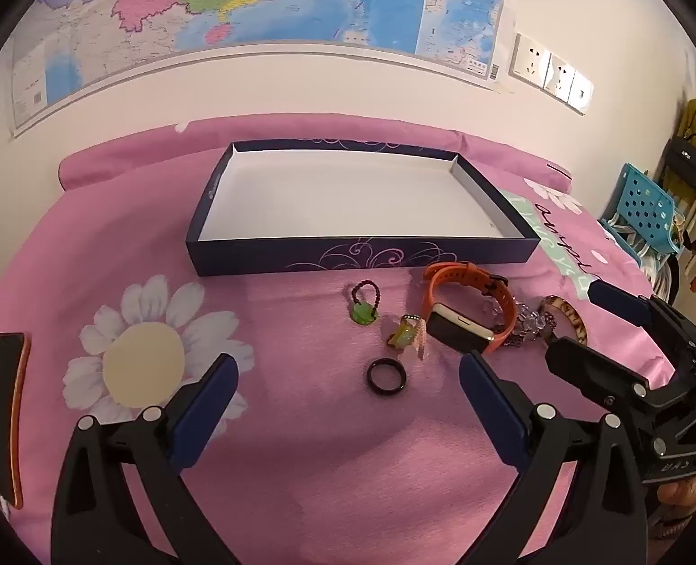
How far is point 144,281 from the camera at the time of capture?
0.16 m

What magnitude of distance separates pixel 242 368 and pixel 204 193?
144 millimetres

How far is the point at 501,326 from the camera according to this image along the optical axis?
0.17 metres

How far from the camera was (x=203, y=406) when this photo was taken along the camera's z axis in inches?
3.07

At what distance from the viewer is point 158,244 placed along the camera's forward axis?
19.0 cm

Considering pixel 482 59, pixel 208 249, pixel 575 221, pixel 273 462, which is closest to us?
pixel 273 462

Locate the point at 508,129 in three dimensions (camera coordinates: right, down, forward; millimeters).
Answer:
(298, -282, 391)

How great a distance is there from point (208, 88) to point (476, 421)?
465mm

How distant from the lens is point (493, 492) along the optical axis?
10.0 cm

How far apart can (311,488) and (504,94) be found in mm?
562

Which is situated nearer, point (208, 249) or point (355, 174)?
point (208, 249)

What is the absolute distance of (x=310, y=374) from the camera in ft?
0.47

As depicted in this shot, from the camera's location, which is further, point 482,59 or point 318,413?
point 482,59

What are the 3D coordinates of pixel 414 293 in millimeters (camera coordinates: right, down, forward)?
(47, 8, 192)

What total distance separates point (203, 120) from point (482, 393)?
17.01 inches

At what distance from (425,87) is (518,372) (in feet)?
1.31

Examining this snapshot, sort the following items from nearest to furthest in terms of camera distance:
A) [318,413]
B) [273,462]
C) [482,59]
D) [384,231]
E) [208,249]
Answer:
[273,462] < [318,413] < [208,249] < [384,231] < [482,59]

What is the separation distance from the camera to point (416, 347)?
153 mm

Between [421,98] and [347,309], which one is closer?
[347,309]

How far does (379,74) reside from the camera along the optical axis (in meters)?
0.31

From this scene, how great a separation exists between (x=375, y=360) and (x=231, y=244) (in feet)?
0.37

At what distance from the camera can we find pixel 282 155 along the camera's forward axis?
294mm

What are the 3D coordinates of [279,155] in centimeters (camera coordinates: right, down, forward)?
(-8.1, -14.8, 29.3)
